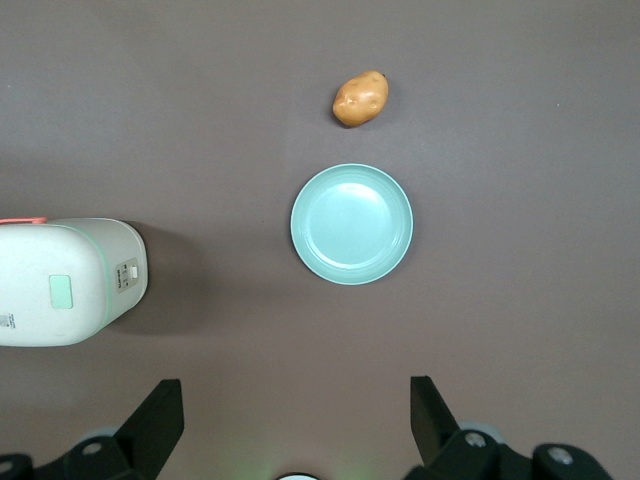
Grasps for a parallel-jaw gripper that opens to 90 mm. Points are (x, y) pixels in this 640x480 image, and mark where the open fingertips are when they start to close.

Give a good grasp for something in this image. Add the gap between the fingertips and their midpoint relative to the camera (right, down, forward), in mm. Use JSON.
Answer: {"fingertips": [[347, 76], [373, 125]], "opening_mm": 85, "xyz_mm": [57, -217, 598]}

